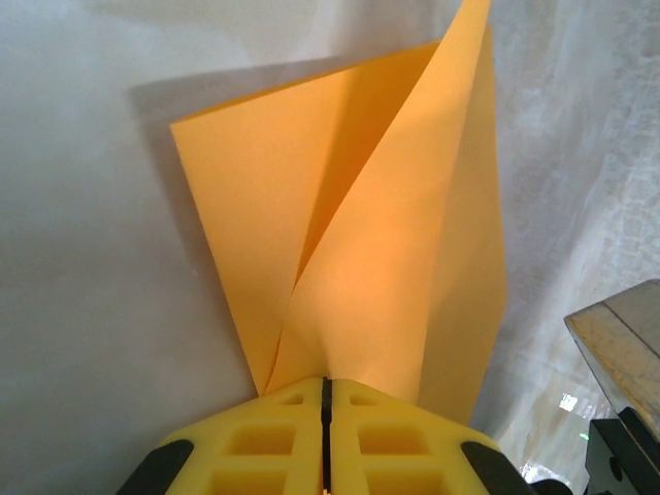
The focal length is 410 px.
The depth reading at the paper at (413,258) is 105 mm.
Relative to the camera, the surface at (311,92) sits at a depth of 73 mm.
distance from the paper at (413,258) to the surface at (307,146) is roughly 45 mm
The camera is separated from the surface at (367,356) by 100 mm.
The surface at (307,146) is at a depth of 75 mm.
